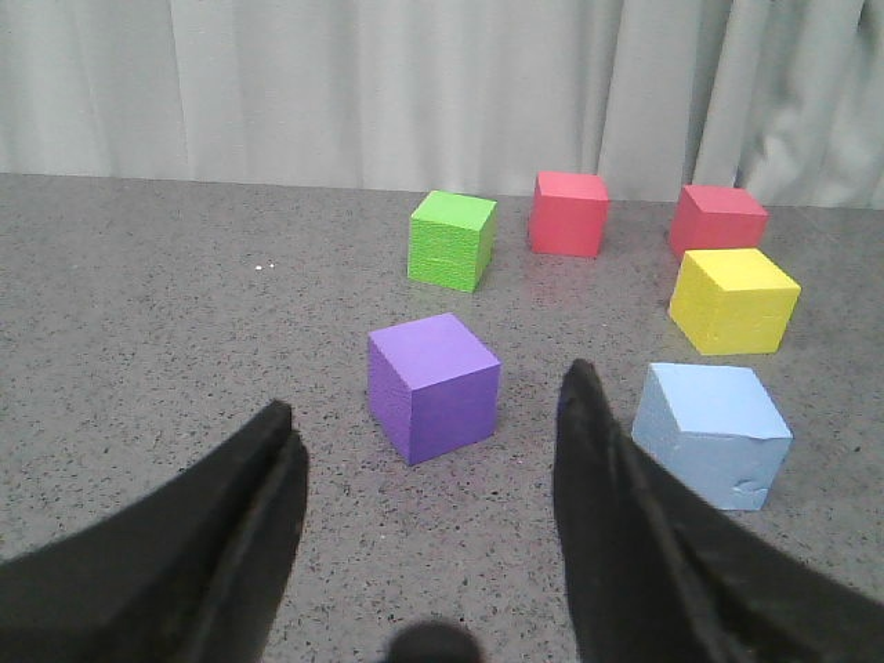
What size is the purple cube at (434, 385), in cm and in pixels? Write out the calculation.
True span ≈ 8.2 cm
Edge pixels: (418, 320), (451, 450)
Apparent span = sqrt((451 - 418)^2 + (450 - 320)^2) = 134 px
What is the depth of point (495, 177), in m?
0.750
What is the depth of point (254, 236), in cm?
63.6
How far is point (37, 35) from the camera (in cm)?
66.2
